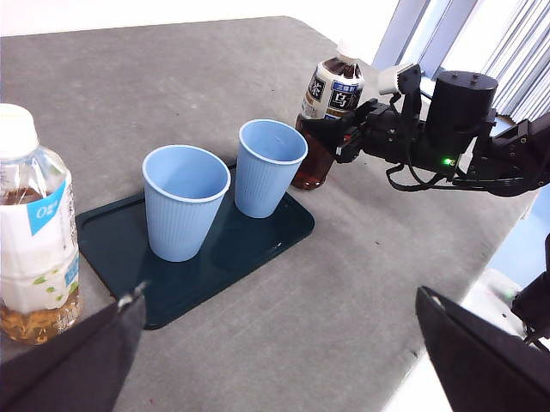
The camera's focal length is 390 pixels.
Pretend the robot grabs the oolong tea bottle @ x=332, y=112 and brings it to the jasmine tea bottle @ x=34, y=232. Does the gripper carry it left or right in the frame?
left
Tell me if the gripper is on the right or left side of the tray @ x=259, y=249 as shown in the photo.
right
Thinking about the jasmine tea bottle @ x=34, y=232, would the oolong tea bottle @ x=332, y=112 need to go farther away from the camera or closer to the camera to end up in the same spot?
closer
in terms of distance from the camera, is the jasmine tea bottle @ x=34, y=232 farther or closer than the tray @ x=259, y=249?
closer
